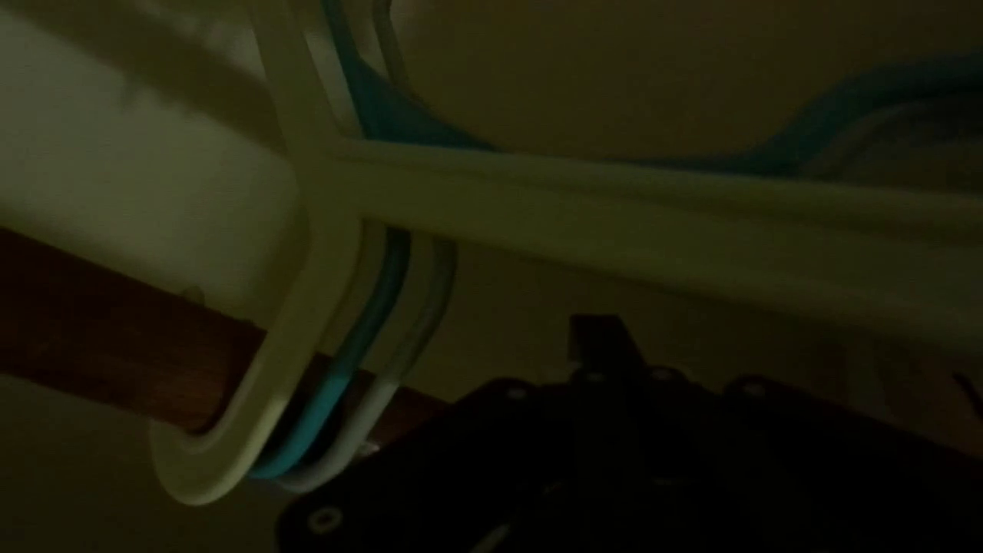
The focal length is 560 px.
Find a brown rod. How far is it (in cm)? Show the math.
Position in the image: (107, 339)
Edge pixels: (87, 398), (133, 280)
Span in the image = sqrt((133 - 87)^2 + (398 - 280)^2) = 127 px
Real span: about 3.1 cm
Depth = focal length * real span / span in the image = 560 * 3.1 / 127 = 13.7 cm
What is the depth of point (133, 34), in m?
0.328
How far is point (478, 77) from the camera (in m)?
0.389
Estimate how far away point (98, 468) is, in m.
0.407
